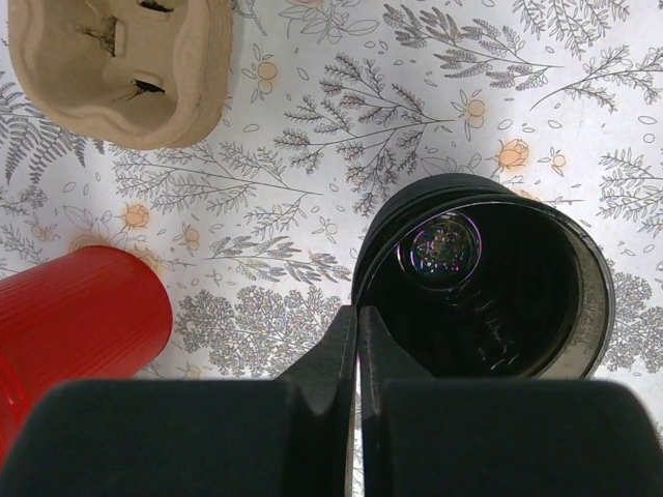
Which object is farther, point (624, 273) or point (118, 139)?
point (624, 273)

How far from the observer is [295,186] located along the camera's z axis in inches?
12.46

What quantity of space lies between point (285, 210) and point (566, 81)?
0.202 metres

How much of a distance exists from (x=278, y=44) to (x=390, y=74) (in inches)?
2.96

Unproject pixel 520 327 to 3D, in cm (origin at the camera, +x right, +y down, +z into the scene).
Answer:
(8.4, 3.5, 19.0)

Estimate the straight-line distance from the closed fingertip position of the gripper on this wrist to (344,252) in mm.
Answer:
175

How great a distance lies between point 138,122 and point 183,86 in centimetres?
3.5

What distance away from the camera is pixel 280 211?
32.3cm

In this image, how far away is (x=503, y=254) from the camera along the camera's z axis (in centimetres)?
22.0

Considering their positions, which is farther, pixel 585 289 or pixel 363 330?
pixel 585 289

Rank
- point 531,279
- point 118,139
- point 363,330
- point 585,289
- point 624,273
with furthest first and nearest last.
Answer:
point 624,273 → point 118,139 → point 531,279 → point 585,289 → point 363,330

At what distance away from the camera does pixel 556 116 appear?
0.271 metres

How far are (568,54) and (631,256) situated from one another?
13.9 centimetres

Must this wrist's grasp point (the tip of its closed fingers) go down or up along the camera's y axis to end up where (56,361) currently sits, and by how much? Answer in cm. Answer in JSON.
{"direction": "down", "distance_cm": 4.2}

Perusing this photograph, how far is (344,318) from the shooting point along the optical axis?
0.129 m

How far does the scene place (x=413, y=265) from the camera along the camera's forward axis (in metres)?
0.246

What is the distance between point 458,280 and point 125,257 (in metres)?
0.251

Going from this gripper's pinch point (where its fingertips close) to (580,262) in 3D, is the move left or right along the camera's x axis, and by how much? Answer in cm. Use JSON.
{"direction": "right", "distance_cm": 8.1}

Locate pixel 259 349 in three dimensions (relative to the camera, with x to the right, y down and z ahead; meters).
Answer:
(-0.056, 0.080, 0.358)

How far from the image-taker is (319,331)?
0.344 m

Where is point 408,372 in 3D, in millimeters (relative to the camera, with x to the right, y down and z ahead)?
(16, 25, 88)

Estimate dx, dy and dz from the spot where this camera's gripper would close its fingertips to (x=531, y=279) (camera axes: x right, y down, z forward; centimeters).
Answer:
(8.0, -0.7, 4.5)

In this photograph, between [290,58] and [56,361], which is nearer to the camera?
[56,361]

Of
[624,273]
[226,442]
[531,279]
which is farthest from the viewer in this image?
[624,273]

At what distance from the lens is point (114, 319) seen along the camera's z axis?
1.000 ft

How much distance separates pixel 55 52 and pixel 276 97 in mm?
123

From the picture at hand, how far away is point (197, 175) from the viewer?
1.077 ft
